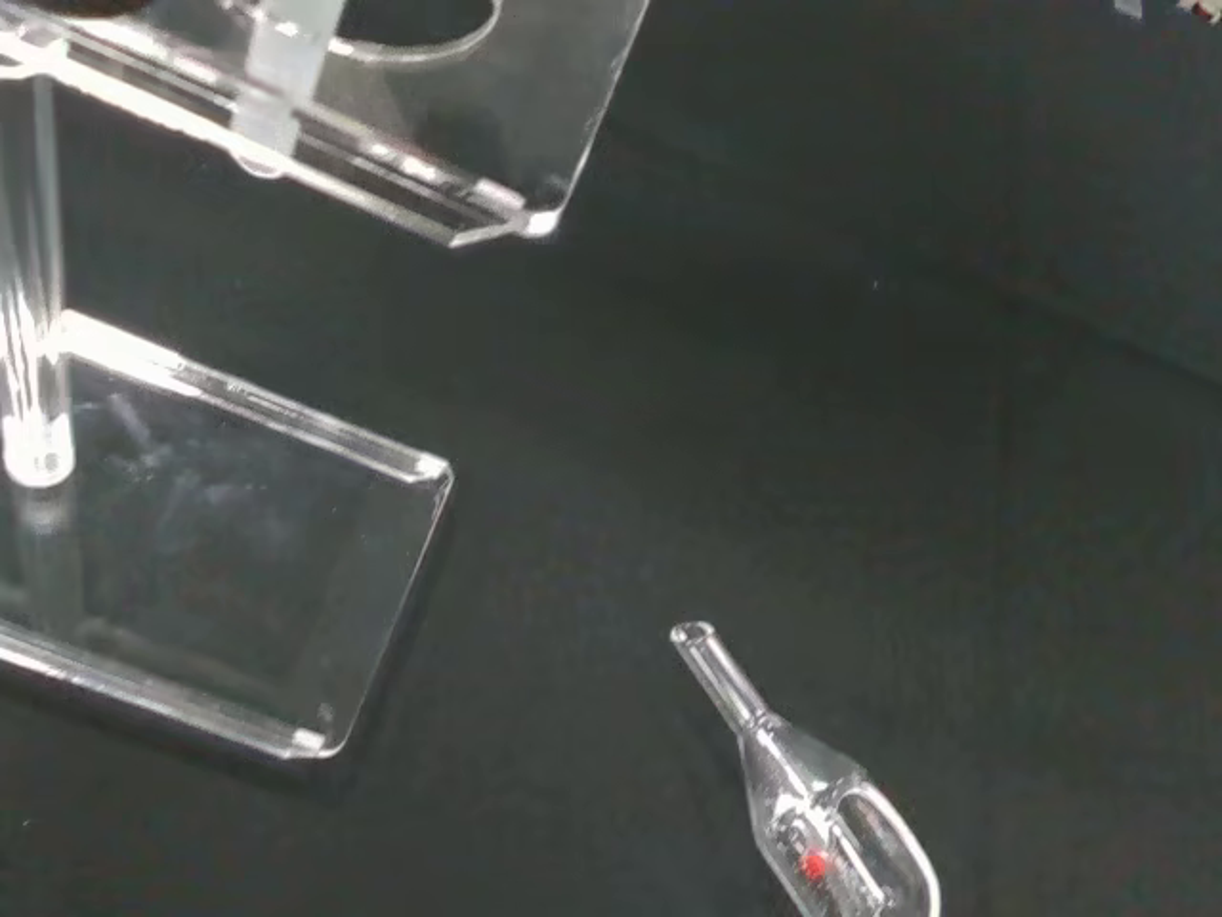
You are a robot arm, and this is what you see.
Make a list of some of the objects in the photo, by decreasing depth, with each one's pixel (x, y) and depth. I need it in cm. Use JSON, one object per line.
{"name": "clear glass flask", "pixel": [835, 843], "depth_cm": 31.6}
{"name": "clear acrylic rack", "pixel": [209, 551], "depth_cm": 31.2}
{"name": "clear glass tube", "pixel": [39, 446], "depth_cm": 29.2}

